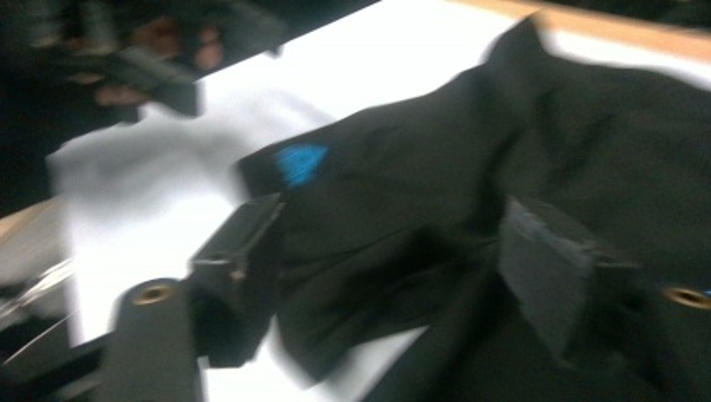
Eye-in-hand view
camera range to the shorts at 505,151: 251mm
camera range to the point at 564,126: 257mm
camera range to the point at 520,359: 163mm
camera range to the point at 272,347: 193mm
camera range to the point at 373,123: 298mm
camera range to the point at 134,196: 304mm
